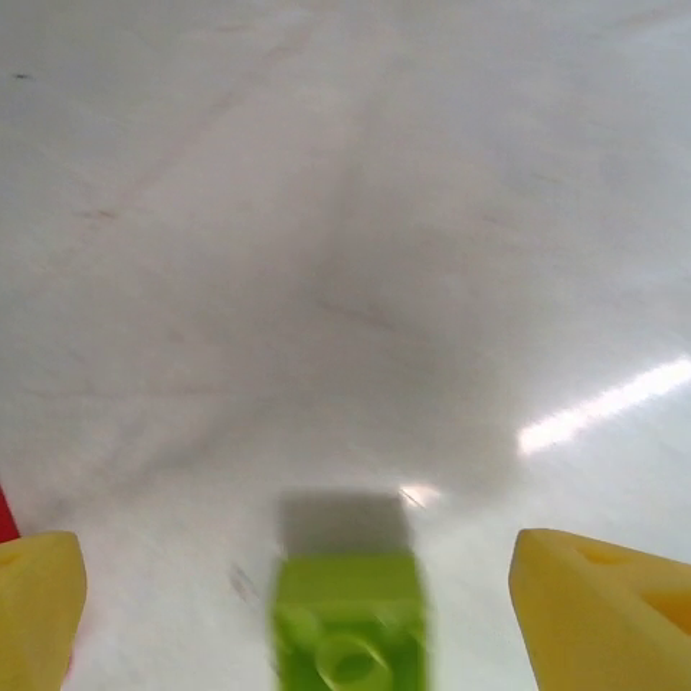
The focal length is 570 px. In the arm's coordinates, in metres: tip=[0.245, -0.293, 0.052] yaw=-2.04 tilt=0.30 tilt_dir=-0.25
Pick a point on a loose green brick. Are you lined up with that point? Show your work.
Loose green brick: at (350, 626)
Spot straight below the gripper: (305, 477)
Error right in the image ≈ 0.010 m
Error up in the image ≈ -0.023 m
Image right, in the arm's axes = (cos(yaw), sin(yaw)) = (cos(-2.04), sin(-2.04)) = (-0.452, -0.892)
Image up, in the arm's axes = (-sin(yaw), cos(yaw)) = (0.892, -0.452)
Move = error right × image right + error up × image up = 0.010 × (-0.452, -0.892) + (-0.023) × (0.892, -0.452) = (-0.025, 0.001) m
Target = tip + move = (0.245, -0.293) + (-0.025, 0.001) = (0.220, -0.292) m
Distance to move = √((-0.025)² + 0.001²) = 0.025 m
Lined up (within 0.02 m)? 0.025 ≥ 0.02, so no
